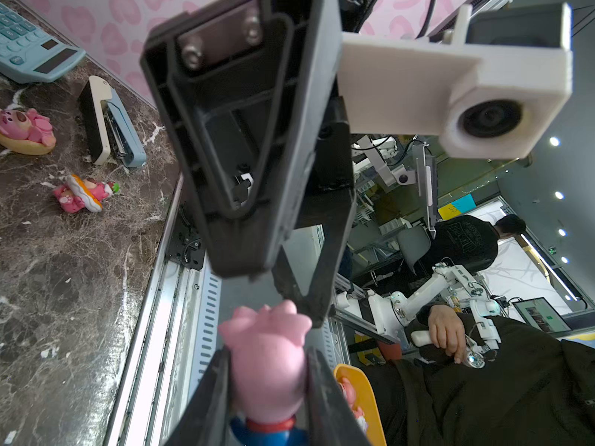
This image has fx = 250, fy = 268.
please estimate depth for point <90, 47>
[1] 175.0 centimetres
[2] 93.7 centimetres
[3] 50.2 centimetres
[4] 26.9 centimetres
[3]

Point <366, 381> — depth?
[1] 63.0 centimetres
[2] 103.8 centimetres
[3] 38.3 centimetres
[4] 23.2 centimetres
[1]

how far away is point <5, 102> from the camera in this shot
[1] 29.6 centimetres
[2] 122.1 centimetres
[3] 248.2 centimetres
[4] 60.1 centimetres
[1]

